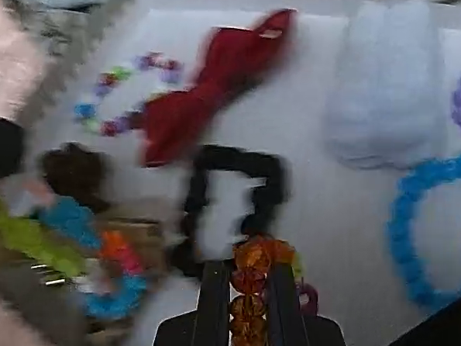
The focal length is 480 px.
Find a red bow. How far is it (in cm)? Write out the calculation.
Location: (239, 57)
Endpoints: (142, 156), (280, 10)
Apparent size = sqrt((280 - 142)^2 + (156 - 10)^2) = 201 px
Physical size: about 10.5 cm
Distance from the camera = focal length * physical size / apparent size = 480 * 10.5 / 201 = 25.1 cm
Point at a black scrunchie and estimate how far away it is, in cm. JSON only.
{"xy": [269, 196], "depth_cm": 21.4}
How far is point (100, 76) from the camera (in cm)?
32.5
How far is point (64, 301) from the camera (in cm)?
21.0
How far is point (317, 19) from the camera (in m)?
0.263
